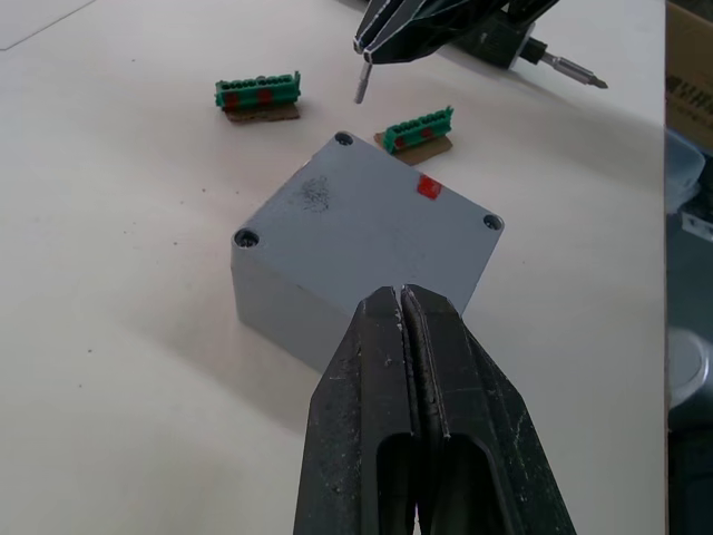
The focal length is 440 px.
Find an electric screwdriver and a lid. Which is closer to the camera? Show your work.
Electric screwdriver: at (567, 69), depth ≈ 32.3 cm
Lid: at (374, 223), depth ≈ 15.3 cm
Depths: 15.3 < 32.3
Closer to the camera: lid
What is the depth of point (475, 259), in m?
0.155
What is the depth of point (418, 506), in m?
0.063
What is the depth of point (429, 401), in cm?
6.3
